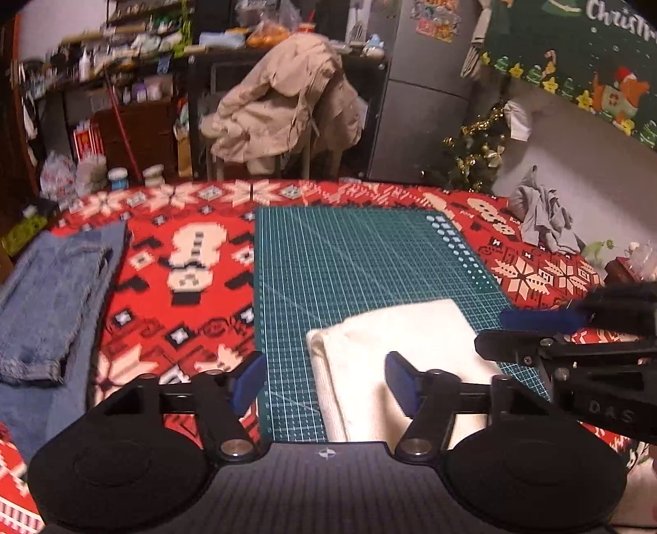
spatial distance point (85, 375) to point (337, 427) (millimetres): 202
range to point (85, 375) (millimetres): 179
range to point (151, 213) (millimetres): 380
range point (103, 163) to point (151, 213) (millimetres): 1578
closer to viewer point (437, 211) vs point (103, 163): point (437, 211)
depth diff point (121, 129) - point (337, 427) (millimetres): 1005
